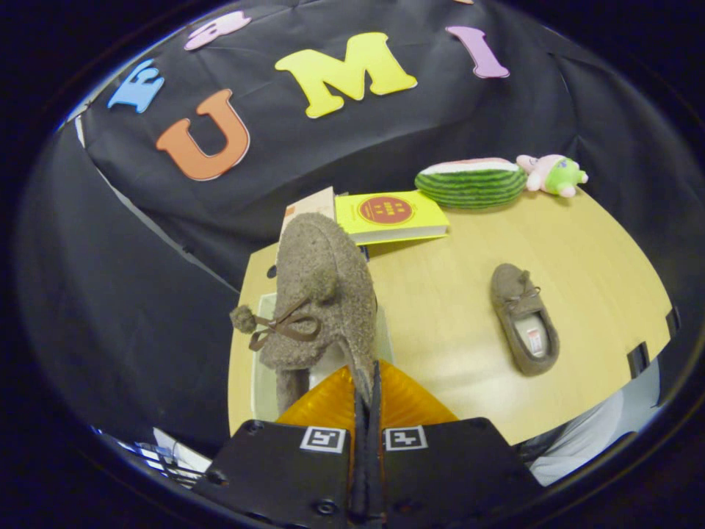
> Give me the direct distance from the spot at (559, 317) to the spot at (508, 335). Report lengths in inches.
About 5.2 inches.
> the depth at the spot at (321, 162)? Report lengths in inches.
About 27.6 inches.
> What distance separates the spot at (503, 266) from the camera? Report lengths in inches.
About 15.2 inches.
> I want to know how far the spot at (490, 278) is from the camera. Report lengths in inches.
About 17.1 inches.
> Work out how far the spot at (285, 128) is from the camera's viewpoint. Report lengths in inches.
About 23.7 inches.
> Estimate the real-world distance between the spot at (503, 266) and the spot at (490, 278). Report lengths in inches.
About 2.2 inches.
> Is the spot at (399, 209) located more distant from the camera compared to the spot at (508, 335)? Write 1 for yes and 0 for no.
1
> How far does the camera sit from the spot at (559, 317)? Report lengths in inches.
About 12.3 inches.
